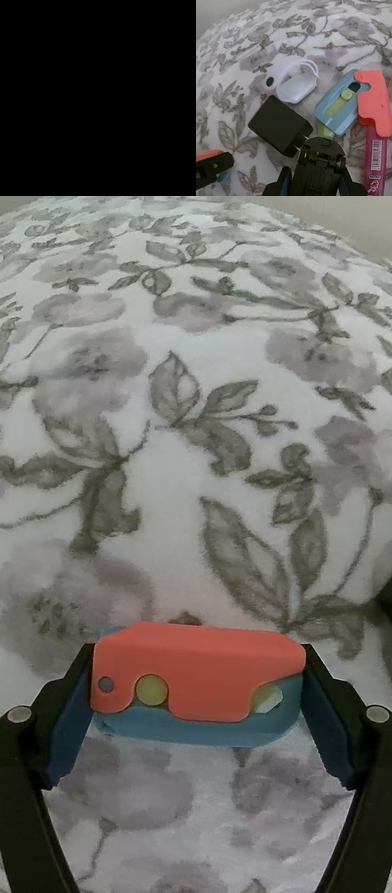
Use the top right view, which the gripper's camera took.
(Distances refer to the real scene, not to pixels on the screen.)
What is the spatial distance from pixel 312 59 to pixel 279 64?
6.4 centimetres

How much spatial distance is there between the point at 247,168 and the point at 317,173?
0.10 metres

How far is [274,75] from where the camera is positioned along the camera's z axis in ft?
0.47

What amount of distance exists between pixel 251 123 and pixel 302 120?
0.05m

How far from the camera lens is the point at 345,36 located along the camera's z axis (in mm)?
207

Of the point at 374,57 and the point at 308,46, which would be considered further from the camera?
the point at 308,46

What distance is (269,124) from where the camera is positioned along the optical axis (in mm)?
139

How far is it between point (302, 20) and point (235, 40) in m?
0.17

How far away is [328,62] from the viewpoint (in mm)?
188

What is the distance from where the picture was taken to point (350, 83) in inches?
5.62

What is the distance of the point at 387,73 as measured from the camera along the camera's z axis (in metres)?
0.15

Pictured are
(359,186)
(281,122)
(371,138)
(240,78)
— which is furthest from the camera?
(240,78)

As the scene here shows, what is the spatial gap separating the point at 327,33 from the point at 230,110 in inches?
7.36

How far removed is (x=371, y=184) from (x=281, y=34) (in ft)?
0.89

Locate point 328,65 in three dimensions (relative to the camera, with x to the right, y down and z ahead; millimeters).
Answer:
(42, -42, 185)

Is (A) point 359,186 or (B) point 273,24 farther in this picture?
(B) point 273,24

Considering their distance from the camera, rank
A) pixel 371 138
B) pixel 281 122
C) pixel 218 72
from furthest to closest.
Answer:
pixel 218 72 > pixel 281 122 > pixel 371 138

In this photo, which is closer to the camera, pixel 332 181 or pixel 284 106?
pixel 332 181

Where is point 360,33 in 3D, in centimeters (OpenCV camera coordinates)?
(9.5, -10.3, 20.0)

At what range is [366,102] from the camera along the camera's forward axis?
0.12 m

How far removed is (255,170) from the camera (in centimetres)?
14.9

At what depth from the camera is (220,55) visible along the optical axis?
343mm

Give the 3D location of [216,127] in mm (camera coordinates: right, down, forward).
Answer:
(-121, 38, 210)
